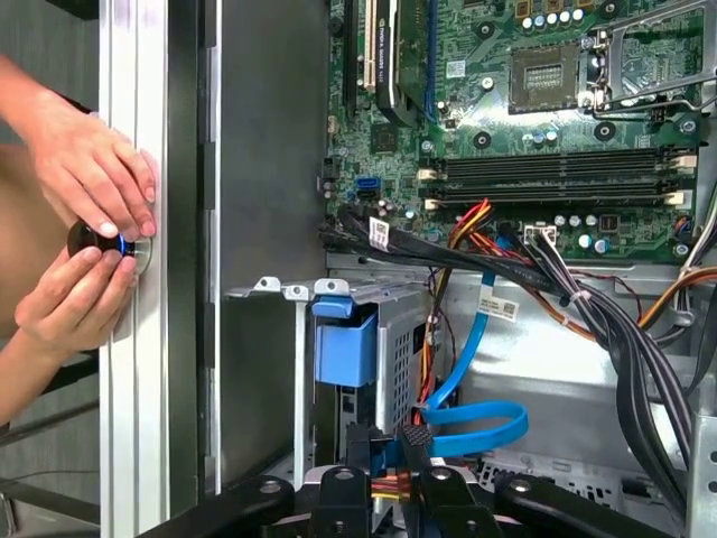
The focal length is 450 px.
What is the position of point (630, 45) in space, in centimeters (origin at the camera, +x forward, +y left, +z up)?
(26.7, -16.7, 13.9)

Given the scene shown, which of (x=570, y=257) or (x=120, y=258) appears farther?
(x=120, y=258)

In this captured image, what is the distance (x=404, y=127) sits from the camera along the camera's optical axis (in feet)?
0.990

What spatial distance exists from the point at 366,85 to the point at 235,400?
9.16 inches

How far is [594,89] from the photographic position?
27.4cm

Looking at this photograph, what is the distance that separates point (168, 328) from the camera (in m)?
0.217

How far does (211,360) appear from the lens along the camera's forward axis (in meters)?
0.214

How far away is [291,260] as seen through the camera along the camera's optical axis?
1.004ft

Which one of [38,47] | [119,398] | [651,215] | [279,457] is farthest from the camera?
[38,47]

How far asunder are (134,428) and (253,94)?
398mm

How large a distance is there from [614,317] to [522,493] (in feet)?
0.482

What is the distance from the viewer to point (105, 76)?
475 mm

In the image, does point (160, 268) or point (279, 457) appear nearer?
point (279, 457)

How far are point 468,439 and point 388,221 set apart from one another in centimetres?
19.5

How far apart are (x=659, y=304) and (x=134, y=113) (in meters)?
0.488

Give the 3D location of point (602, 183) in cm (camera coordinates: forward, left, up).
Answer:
(27.1, -15.1, 5.6)

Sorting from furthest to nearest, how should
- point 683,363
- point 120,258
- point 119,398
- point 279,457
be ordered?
point 119,398, point 120,258, point 279,457, point 683,363

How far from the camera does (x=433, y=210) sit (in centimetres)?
31.8

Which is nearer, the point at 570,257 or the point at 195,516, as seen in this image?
the point at 195,516

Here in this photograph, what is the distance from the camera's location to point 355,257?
1.168 ft

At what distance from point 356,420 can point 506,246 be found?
0.442ft

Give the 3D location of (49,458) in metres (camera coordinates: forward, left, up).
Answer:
(1.786, 1.243, -0.752)

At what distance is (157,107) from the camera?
1.461 feet
